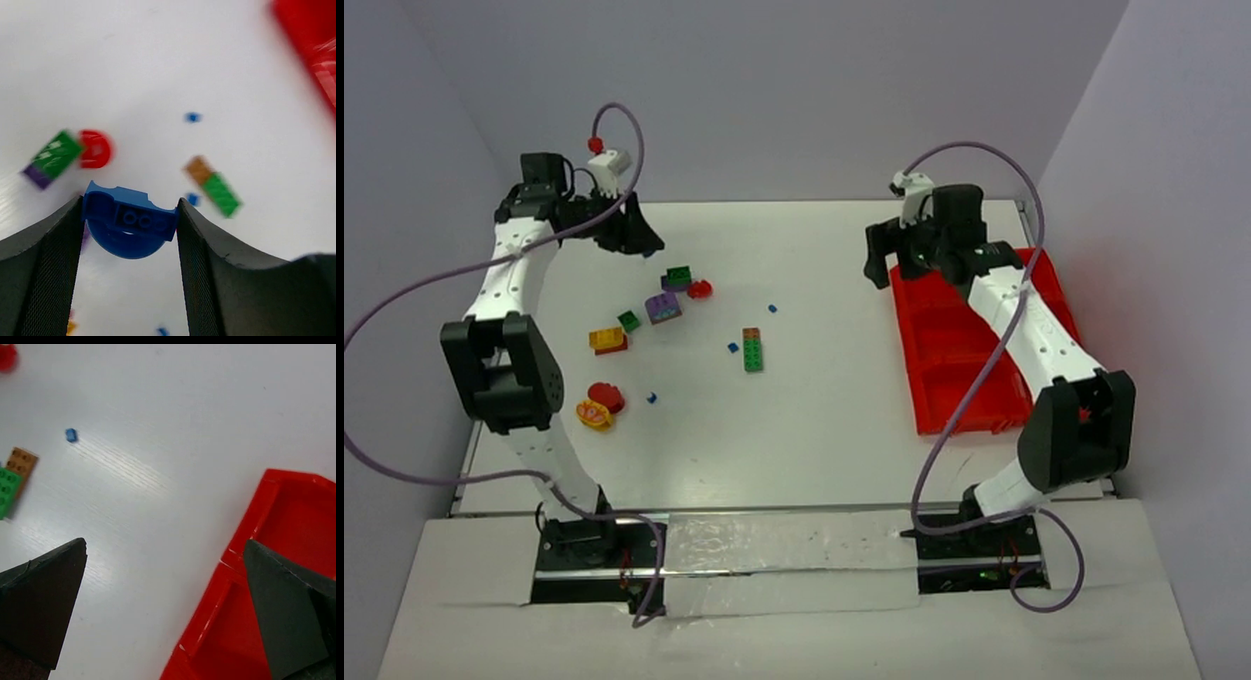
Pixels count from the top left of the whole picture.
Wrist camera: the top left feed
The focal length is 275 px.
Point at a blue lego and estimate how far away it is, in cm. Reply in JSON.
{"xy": [129, 225], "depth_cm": 13.4}
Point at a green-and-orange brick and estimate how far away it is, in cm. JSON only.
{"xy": [214, 187], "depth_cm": 38.4}
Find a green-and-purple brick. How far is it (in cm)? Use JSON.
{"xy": [53, 159], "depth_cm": 28.1}
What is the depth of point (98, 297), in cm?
31.9
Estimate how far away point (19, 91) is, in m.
0.30
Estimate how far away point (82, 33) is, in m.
0.33
